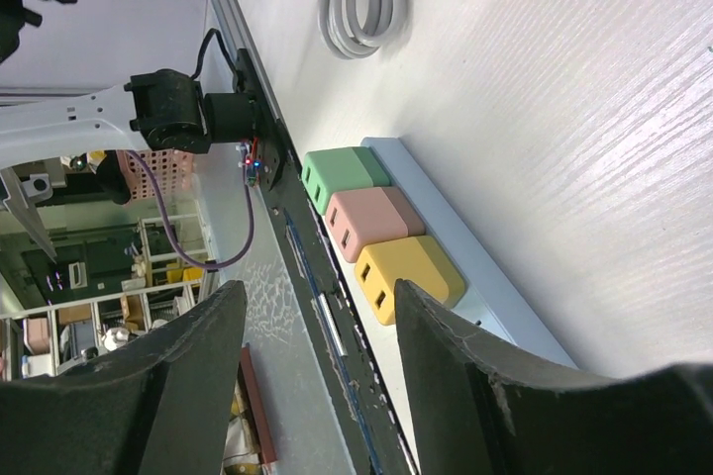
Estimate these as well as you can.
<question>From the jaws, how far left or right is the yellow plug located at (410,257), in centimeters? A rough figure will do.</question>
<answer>That's 5 cm right.</answer>
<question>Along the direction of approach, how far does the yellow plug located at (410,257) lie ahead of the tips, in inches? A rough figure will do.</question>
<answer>Still 2 in.</answer>
